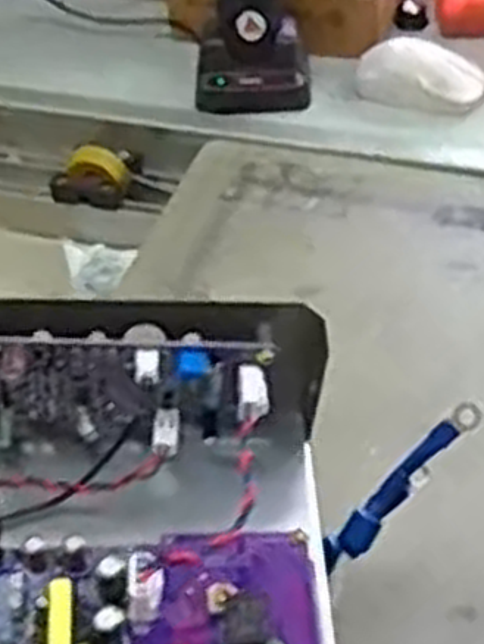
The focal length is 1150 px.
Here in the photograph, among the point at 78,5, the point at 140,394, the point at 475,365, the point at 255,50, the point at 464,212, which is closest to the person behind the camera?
the point at 140,394

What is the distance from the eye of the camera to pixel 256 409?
1.375 ft

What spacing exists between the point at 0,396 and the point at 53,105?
1.670ft

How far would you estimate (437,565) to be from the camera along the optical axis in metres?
0.55

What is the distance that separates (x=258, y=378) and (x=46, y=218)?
467 millimetres

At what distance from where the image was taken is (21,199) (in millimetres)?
860

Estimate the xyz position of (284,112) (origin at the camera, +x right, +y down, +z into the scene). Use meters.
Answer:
(0.031, -0.153, 0.835)

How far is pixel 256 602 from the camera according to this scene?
37.6 centimetres

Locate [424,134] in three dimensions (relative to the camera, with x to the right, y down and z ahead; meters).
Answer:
(0.129, -0.132, 0.806)

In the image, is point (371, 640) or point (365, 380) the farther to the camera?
point (365, 380)

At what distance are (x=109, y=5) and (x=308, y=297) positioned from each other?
0.40 metres

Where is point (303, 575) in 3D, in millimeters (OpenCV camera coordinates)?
(22, 89, 408)

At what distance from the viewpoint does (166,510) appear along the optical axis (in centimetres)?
45.2

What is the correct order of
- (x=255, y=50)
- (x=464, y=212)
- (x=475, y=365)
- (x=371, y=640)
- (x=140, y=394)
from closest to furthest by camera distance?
1. (x=140, y=394)
2. (x=371, y=640)
3. (x=475, y=365)
4. (x=464, y=212)
5. (x=255, y=50)

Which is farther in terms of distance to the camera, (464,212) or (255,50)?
(255,50)

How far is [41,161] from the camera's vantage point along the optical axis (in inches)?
34.99

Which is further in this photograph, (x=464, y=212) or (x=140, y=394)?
(x=464, y=212)

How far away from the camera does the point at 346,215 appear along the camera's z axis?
2.485 ft

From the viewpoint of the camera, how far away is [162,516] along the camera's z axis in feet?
1.48

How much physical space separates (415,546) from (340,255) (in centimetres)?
22.8

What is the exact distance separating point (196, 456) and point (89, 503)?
0.151 ft

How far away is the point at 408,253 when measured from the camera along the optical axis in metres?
0.72

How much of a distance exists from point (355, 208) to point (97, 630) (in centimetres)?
44.5
